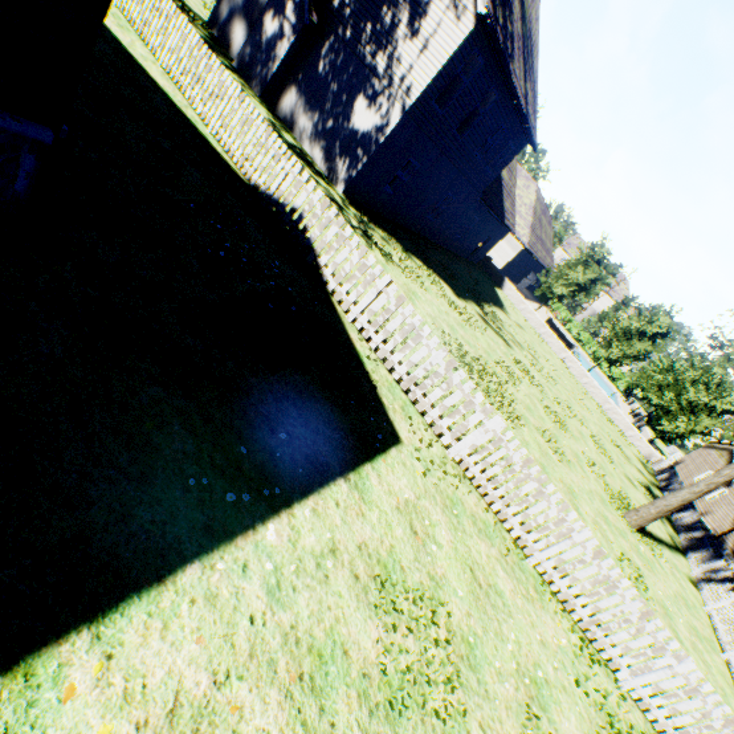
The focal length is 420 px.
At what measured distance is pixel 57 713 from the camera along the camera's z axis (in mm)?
2460

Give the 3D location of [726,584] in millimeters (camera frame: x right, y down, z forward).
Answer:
(13282, 8070, 15039)

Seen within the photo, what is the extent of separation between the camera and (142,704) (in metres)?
2.74

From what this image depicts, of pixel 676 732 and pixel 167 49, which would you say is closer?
pixel 676 732

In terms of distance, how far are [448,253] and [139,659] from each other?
86.2 feet

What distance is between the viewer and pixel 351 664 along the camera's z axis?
13.0 ft

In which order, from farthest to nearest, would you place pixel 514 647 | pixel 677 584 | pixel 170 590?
pixel 677 584
pixel 514 647
pixel 170 590

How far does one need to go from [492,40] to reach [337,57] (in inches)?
217

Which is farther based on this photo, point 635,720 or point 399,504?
point 635,720

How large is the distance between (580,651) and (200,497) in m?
7.01

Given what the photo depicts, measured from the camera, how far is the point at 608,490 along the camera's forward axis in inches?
633

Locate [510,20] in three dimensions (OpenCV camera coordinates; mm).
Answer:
(5271, -12596, 16044)

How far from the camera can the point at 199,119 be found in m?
10.8

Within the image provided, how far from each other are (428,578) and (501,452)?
3.11 metres

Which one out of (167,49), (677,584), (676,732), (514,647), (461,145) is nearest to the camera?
(514,647)

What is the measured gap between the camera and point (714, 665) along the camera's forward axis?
37.6 ft

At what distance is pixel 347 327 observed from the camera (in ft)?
29.4

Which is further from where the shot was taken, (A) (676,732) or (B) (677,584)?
(B) (677,584)

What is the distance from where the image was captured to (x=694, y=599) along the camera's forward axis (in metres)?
14.7

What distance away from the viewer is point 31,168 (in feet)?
14.9

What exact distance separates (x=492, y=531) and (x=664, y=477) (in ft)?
87.0

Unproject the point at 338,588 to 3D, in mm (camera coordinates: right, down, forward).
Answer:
(-301, 2384, 4428)

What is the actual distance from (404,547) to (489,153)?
2046cm
